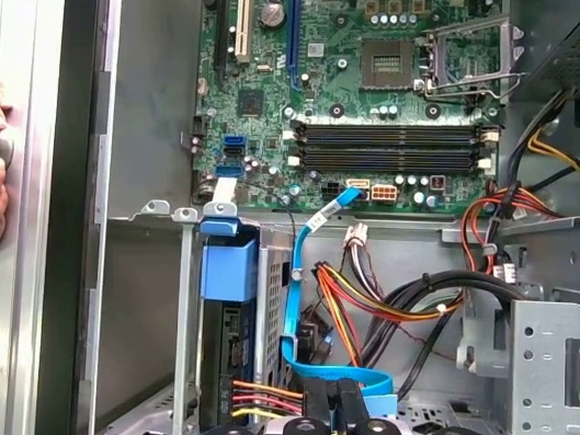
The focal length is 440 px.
How far is the disk at (226, 339) from where the picture was taken? Round it.
22cm
Depth check: is point (204, 191) in front of point (259, 381) from the camera's point of view? Return a boolean.
False
is point (516, 213) behind point (47, 193) depth-wise
Return a boolean.
False
Based on this photo, what's the distance between point (516, 213) and the disk at (226, 339)? Round it.
21cm
depth check: point (571, 183) beyond point (30, 107)? Return a boolean.
False
Depth to point (258, 178), please. Round it.
36cm
Judging from the image, how far is point (47, 193) from point (259, 381)? Round it.
31cm
How far is it from point (258, 178) over to point (571, 183)? Round it.
25cm
